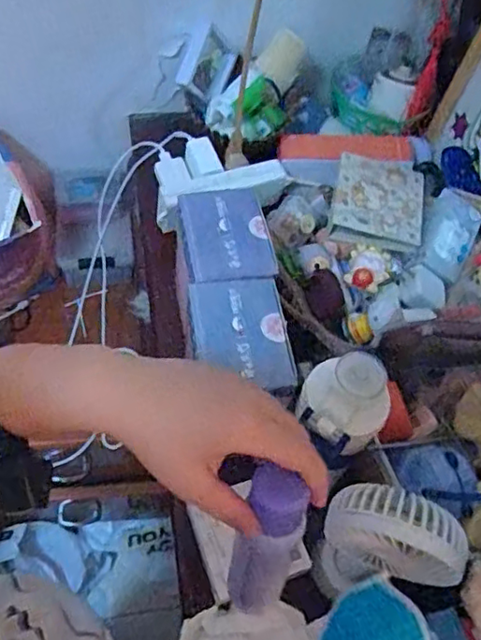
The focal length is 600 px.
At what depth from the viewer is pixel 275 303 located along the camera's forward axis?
0.556 meters

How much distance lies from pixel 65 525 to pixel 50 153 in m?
0.674

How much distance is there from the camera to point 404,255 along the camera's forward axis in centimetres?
74.2

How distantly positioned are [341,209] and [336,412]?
0.325 metres

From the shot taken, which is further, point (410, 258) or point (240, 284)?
point (410, 258)

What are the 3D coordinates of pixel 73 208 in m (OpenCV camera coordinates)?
(-0.279, -0.187, 0.987)

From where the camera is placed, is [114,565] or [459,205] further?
[114,565]

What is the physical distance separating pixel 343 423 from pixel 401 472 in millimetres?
111

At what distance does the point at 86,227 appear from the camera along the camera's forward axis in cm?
97.4

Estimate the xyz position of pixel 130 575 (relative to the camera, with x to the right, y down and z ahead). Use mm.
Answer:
(-222, 514, 1236)

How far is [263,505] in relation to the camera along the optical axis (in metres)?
0.346

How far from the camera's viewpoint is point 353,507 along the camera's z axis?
450 millimetres

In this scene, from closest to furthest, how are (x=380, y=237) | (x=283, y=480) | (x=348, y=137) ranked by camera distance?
(x=283, y=480) < (x=380, y=237) < (x=348, y=137)

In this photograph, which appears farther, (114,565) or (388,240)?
(114,565)

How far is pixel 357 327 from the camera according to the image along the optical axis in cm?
68.4

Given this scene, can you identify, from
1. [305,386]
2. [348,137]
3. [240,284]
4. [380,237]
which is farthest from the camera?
[348,137]

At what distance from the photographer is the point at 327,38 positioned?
873mm

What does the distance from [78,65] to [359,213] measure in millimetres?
482

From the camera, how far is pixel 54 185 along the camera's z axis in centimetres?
105.0

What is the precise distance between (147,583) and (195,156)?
889 mm

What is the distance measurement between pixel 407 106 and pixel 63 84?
517 millimetres

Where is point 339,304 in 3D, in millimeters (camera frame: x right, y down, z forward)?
(115, -19, 717)

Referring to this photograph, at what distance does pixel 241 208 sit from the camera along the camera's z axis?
24.20 inches
